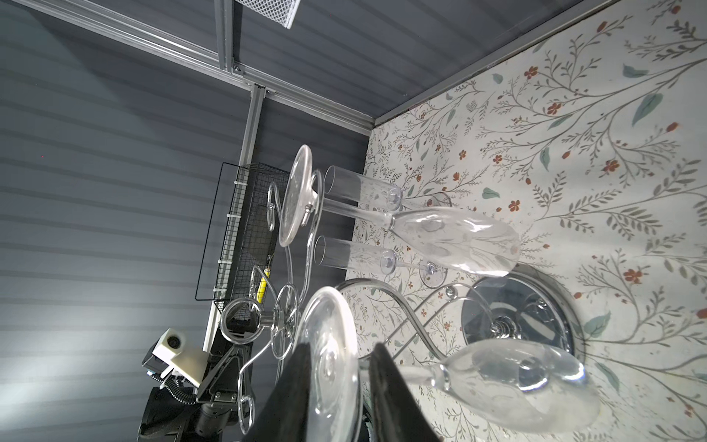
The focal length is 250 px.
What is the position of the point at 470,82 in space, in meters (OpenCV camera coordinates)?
(0.254, -0.243, 0.483)

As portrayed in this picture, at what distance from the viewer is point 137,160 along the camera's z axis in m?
0.634

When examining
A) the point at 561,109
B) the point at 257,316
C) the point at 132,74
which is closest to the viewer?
the point at 561,109

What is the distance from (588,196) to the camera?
0.963 feet

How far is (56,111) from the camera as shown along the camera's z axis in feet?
1.869

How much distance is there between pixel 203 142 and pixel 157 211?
0.213 m

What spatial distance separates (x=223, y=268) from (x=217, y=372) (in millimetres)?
408

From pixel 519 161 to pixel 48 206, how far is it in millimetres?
968

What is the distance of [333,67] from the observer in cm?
62.1

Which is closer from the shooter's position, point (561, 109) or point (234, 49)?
point (561, 109)

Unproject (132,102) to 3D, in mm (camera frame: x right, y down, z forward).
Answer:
(-525, -268, 626)

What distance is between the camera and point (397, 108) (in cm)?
73.0

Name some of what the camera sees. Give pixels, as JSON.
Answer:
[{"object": "glass", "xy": [452, 373]}]

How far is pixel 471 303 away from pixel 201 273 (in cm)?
67.7

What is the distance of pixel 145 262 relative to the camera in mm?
650

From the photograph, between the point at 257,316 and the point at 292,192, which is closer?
the point at 292,192

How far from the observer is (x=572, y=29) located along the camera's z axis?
33.8 centimetres

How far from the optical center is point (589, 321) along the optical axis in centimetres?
27.4
